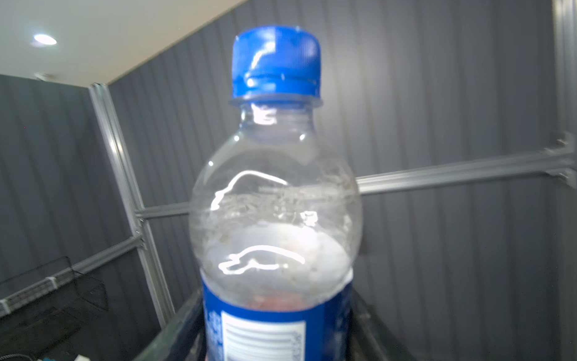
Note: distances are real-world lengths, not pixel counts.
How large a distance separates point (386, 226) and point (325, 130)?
10.46 inches

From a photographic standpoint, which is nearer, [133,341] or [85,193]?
[85,193]

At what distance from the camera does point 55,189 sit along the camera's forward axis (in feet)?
1.951

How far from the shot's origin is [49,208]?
57.9 centimetres

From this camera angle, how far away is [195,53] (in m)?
0.589

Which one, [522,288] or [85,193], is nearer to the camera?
[522,288]

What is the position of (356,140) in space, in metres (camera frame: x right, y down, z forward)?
(0.160, -0.090, 0.505)

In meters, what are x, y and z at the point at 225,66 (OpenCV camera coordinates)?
(-0.176, -0.296, 0.567)

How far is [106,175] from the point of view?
727 mm

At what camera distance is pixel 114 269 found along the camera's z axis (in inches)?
28.36

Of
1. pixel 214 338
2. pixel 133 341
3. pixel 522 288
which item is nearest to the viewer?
pixel 214 338

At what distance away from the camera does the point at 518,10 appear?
1.253ft

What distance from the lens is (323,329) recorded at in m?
0.065

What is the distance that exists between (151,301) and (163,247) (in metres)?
0.220

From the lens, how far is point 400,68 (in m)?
0.448

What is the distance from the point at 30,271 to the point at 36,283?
0.117ft

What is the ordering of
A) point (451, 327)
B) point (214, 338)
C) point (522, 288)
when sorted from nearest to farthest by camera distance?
point (214, 338) → point (522, 288) → point (451, 327)

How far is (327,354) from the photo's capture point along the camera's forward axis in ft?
0.221

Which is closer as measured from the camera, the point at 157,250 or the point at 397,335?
the point at 397,335

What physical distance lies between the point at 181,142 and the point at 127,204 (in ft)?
1.160

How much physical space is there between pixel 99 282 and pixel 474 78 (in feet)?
3.735

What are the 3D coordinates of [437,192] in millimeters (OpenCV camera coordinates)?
(325, 25, 479)

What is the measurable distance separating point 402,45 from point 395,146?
19.1cm
